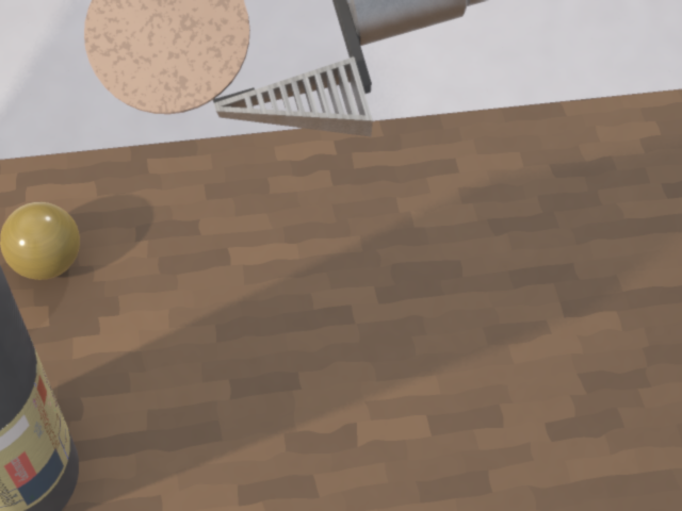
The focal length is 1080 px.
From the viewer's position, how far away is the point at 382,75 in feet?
6.051

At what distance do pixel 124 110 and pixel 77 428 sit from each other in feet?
3.656

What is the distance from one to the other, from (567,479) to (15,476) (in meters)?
0.363

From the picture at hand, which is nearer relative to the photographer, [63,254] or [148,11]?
[148,11]

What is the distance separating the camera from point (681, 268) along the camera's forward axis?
0.832 metres

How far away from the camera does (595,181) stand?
87.0cm

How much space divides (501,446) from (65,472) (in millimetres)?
294

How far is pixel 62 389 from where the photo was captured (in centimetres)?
74.9

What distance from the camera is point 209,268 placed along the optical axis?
807mm

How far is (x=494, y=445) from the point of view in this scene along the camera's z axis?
74.7cm

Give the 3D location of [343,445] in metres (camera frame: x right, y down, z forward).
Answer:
(0.002, 0.131, 0.740)

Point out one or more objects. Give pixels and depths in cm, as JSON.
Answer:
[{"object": "ball", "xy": [39, 241], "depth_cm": 75.1}]

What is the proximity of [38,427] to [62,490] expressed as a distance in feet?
0.315

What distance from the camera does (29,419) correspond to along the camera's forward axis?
591mm

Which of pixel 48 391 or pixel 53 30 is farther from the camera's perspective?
pixel 53 30

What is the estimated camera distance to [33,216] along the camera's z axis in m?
0.756

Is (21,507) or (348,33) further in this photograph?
(21,507)

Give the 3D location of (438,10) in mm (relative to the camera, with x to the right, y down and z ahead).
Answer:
(50, -127, 558)
